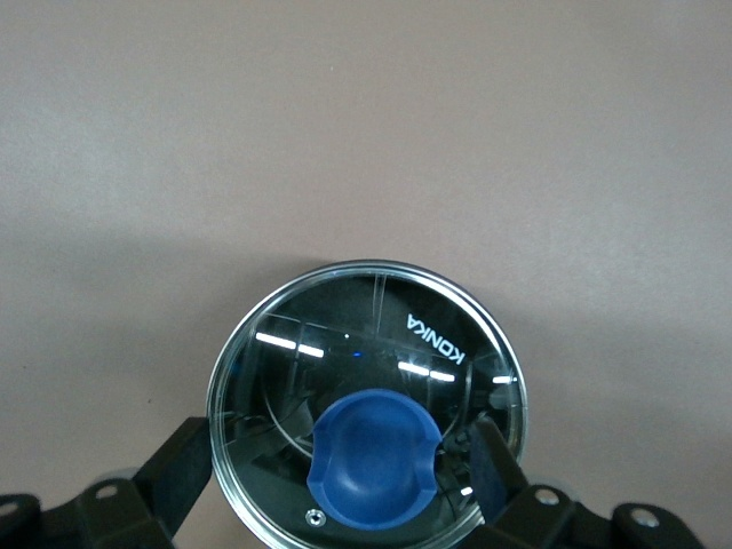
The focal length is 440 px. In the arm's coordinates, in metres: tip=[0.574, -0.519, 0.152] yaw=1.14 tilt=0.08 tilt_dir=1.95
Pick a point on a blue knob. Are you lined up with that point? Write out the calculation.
Blue knob: pixel (375, 460)
Where the gripper would land: (342, 426)
Error right in the picture: about 0.013 m
Error up in the picture: about -0.016 m
Picture right, in the arm's axes = (cos(yaw), sin(yaw)) = (cos(1.14), sin(1.14)) = (0.418, 0.909)
Picture up, in the arm's axes = (-sin(yaw), cos(yaw)) = (-0.909, 0.418)
Move = error right * picture right + error up * picture up = 0.013 * (0.418, 0.909) + (-0.016) * (-0.909, 0.418) = (0.020, 0.005) m
Goal = tip + move = (0.574, -0.519) + (0.020, 0.005) = (0.594, -0.514) m
Distance to move = sqrt(0.020^2 + 0.005^2) = 0.021 m
Lined up (within 0.02 m)? 0.021 >= 0.02, so no
